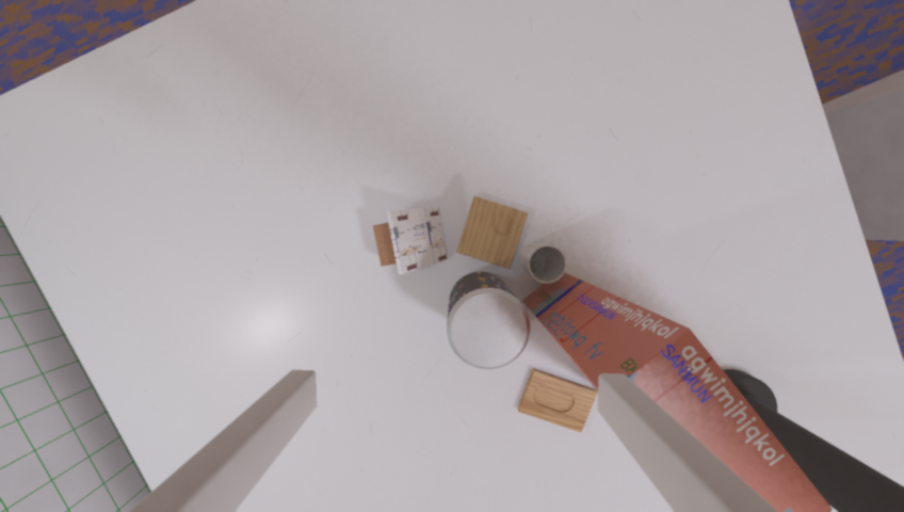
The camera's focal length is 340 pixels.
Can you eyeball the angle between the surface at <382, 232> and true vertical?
90°
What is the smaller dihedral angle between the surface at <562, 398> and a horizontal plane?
0°
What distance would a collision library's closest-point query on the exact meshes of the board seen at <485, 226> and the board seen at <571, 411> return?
13 cm
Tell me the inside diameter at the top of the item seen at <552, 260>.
4 cm
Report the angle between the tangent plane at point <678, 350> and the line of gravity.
90°
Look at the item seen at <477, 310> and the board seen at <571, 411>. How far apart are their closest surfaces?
7 cm
